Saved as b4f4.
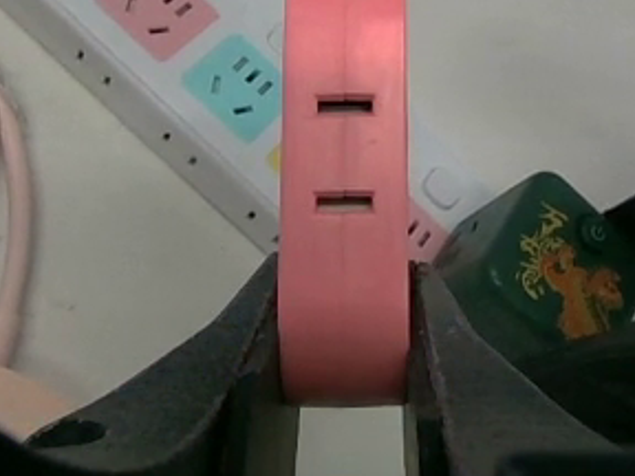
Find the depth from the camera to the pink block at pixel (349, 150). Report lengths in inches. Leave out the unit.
4.3
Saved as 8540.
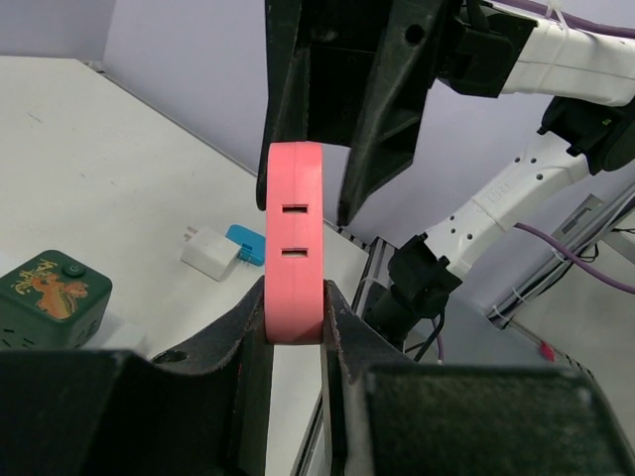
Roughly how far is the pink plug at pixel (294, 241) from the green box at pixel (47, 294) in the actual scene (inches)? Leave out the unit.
9.1
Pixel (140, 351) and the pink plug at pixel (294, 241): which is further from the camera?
pixel (140, 351)
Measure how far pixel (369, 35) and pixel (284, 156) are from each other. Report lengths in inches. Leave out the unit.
4.1
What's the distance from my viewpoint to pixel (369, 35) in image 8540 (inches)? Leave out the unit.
7.1
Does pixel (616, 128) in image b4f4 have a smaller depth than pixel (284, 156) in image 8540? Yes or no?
no
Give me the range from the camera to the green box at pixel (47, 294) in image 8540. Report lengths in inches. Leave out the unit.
10.1
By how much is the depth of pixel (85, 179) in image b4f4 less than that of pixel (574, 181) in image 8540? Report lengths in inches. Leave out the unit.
4.8
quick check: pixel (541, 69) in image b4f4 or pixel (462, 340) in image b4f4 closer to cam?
pixel (462, 340) in image b4f4
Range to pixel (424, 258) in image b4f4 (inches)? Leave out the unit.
12.9
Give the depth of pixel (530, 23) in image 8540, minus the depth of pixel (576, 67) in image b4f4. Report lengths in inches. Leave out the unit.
-6.7
